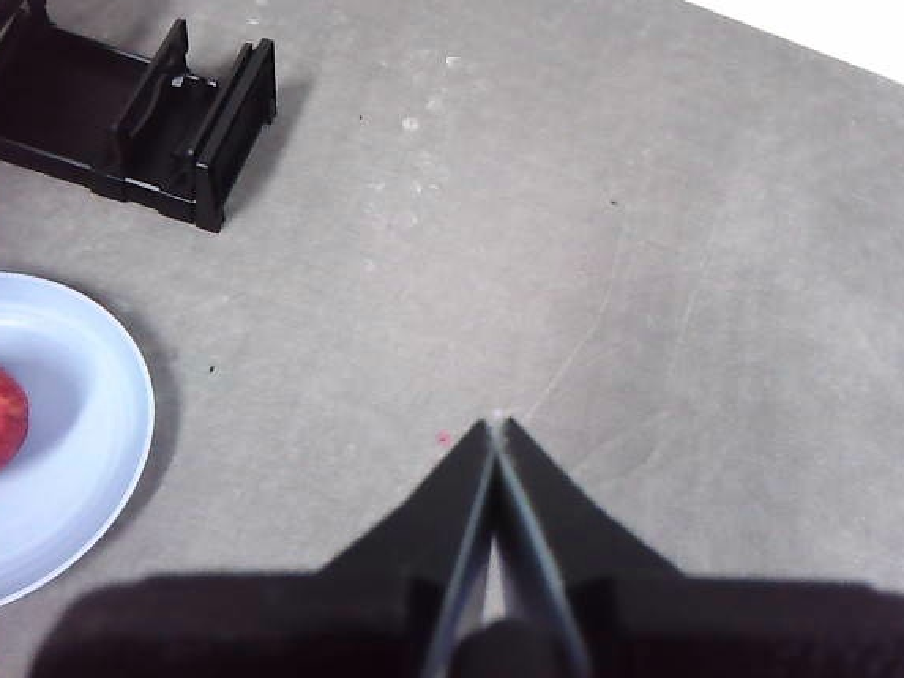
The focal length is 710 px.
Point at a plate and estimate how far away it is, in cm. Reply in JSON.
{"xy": [73, 358], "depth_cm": 44.6}
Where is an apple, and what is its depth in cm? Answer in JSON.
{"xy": [3, 398], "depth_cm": 37.3}
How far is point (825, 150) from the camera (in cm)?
71.5
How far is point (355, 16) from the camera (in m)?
0.63
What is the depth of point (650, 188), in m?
0.63
